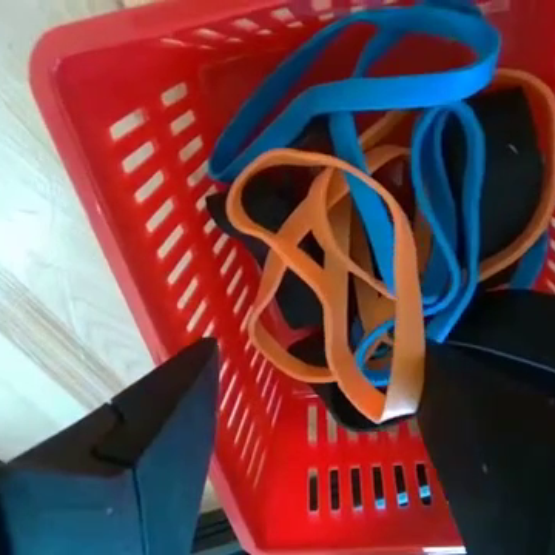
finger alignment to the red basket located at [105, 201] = 4 centimetres to the left; 4 centimetres up
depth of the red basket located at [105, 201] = 10 centimetres
